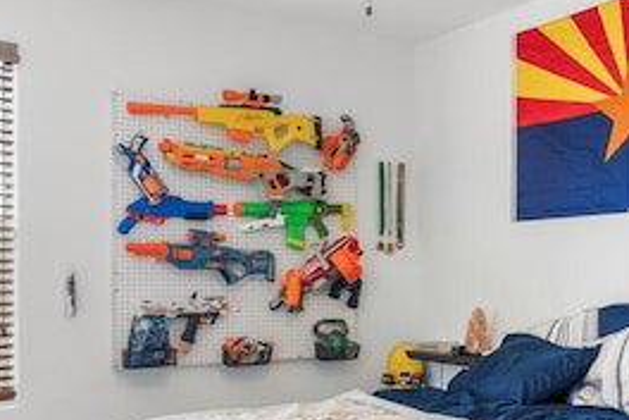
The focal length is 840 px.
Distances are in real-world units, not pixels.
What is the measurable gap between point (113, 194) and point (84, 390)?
37.0 inches

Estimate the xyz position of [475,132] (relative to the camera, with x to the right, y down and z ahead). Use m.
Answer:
(0.90, -0.43, 4.67)

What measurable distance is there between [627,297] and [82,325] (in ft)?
8.43

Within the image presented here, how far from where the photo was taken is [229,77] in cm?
463

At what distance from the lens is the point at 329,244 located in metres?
4.77

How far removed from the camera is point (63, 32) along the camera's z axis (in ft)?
14.1

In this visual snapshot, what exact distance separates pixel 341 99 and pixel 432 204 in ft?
2.61

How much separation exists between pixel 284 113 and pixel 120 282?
1.26 meters

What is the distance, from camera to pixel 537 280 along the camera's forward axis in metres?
4.20

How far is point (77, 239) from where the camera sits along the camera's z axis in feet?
13.8

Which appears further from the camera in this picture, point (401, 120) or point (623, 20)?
point (401, 120)

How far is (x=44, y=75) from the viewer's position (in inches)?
166

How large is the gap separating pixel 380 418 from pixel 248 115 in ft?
6.61

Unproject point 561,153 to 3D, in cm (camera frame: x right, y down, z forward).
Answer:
(123, -28, 408)

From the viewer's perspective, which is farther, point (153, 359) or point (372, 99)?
point (372, 99)

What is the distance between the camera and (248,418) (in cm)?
305

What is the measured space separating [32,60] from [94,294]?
3.60 feet

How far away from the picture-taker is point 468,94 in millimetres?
4745

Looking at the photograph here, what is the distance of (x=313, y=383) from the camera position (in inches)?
185

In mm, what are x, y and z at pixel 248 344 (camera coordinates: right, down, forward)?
(-328, 708, 4464)
